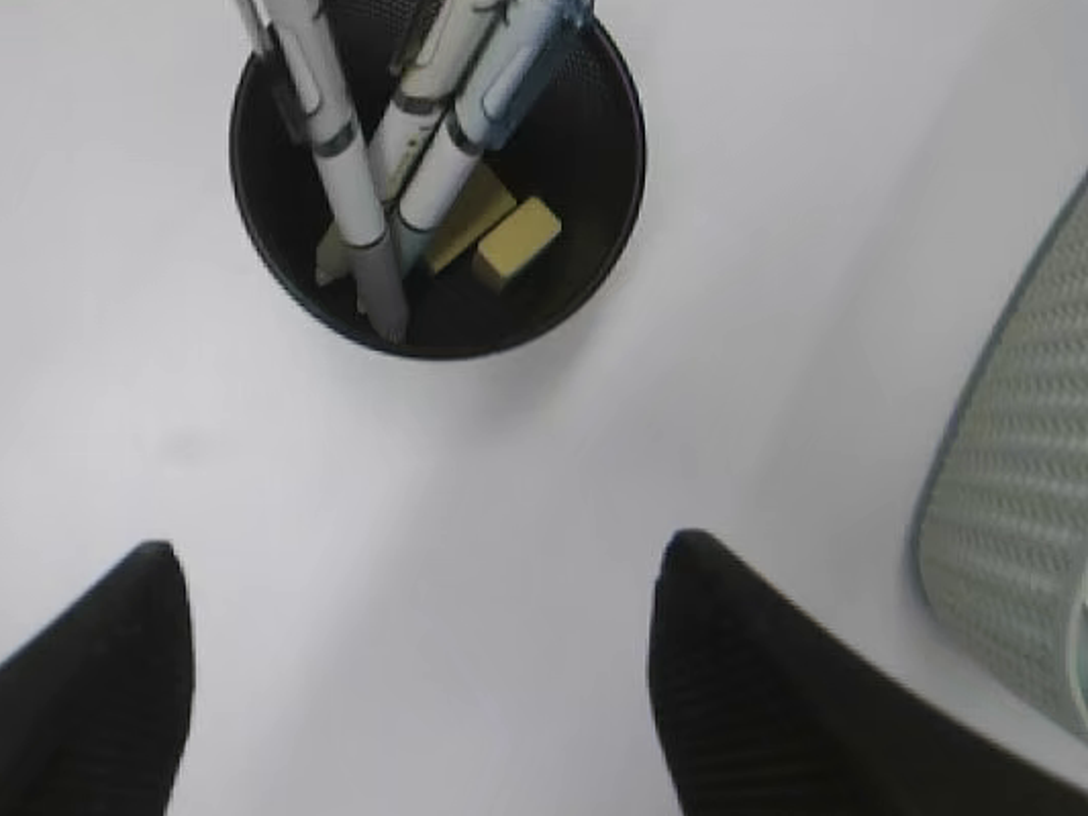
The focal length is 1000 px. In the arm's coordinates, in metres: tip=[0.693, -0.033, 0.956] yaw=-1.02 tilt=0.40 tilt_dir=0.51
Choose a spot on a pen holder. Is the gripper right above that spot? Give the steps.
Pen holder: pixel (578, 156)
Where the gripper would land: (408, 474)
Error right in the image ≈ 0.040 m
Error up in the image ≈ 0.080 m
Image right, in the arm's axes = (cos(yaw), sin(yaw)) = (cos(-1.02), sin(-1.02)) = (0.523, -0.852)
Image up, in the arm's axes = (-sin(yaw), cos(yaw)) = (0.852, 0.523)
Move = error right · image right + error up · image up = 0.040 · (0.523, -0.852) + 0.080 · (0.852, 0.523) = (0.089, 0.008) m
Target = tip + move = (0.693, -0.033) + (0.089, 0.008) = (0.782, -0.025) m
Length of the move = √(0.089² + 0.008²) = 0.089 m
Lined up (within 0.02 m)? 0.089 ≥ 0.02, so no
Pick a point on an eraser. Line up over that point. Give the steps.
Eraser: pixel (531, 227)
Where the gripper would land: (408, 474)
Error right in the image ≈ 0.032 m
Error up in the image ≈ 0.067 m
Image right, in the arm's axes = (cos(yaw), sin(yaw)) = (cos(-1.02), sin(-1.02)) = (0.523, -0.852)
Image up, in the arm's axes = (-sin(yaw), cos(yaw)) = (0.852, 0.523)
Move = error right · image right + error up · image up = 0.032 · (0.523, -0.852) + 0.067 · (0.852, 0.523) = (0.074, 0.008) m
Target = tip + move = (0.693, -0.033) + (0.074, 0.008) = (0.767, -0.025) m
Length of the move = √(0.074² + 0.008²) = 0.074 m
Already lined up (within 0.02 m)? 0.074 ≥ 0.02, so no
